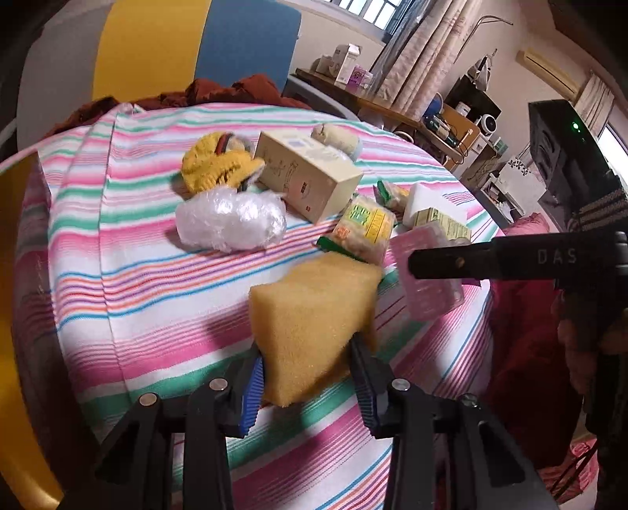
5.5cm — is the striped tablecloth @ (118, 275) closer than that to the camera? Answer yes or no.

No.

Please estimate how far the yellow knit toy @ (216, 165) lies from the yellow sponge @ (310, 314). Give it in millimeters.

145mm.

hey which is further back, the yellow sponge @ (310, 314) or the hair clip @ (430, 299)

The hair clip.

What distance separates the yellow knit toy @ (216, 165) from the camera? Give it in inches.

6.8in.

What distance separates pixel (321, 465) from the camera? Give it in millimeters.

103mm.

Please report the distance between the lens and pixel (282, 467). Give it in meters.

0.097m.

